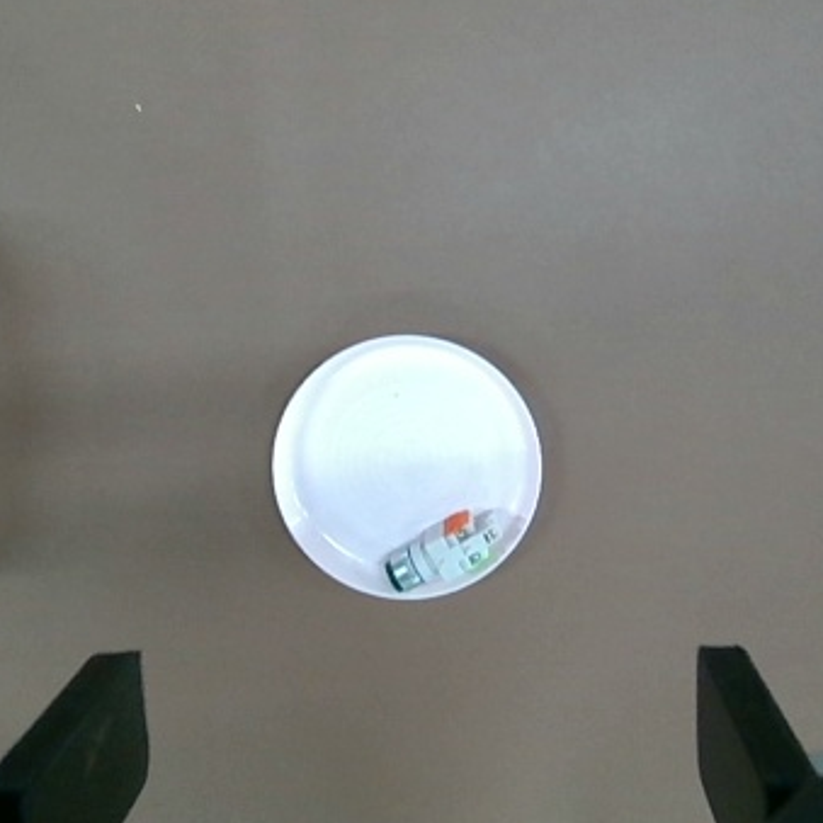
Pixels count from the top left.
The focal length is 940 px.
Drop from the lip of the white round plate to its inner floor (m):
0.01
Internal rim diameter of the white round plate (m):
0.17
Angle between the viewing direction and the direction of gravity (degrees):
11
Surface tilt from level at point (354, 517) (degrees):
2
